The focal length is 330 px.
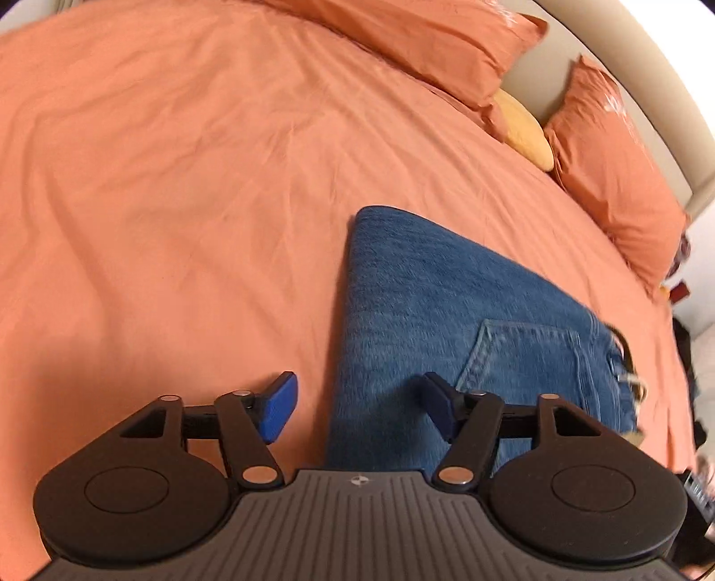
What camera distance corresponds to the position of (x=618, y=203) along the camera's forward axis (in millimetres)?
665

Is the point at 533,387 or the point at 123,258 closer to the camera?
the point at 123,258

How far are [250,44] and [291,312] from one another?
440 mm

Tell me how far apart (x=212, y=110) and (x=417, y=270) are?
9.74 inches

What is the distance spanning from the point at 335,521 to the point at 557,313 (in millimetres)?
270

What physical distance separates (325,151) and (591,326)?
12.45 inches

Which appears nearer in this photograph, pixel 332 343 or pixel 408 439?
pixel 408 439

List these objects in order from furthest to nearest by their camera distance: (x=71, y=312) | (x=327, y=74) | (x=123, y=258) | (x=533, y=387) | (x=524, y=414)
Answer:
(x=327, y=74) → (x=533, y=387) → (x=123, y=258) → (x=71, y=312) → (x=524, y=414)

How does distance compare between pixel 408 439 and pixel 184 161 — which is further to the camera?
pixel 184 161

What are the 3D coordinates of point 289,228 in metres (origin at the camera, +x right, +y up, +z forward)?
(-0.049, 0.053, 0.233)

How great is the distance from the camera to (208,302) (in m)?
0.178

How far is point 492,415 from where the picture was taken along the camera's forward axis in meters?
0.086

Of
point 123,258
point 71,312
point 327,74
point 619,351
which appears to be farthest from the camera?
point 327,74

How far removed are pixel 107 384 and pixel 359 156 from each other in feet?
0.987

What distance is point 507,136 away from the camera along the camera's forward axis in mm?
625

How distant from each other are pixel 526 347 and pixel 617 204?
31.43 inches

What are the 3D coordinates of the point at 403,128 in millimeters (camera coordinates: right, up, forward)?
(64, 237, 406)

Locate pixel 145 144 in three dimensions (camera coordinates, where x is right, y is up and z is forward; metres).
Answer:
(-0.171, 0.127, 0.206)

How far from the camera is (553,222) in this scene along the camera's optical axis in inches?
19.72

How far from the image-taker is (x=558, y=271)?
1.359 feet

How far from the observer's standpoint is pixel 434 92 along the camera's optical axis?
58.4cm

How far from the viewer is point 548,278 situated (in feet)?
1.268

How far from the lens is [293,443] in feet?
0.531
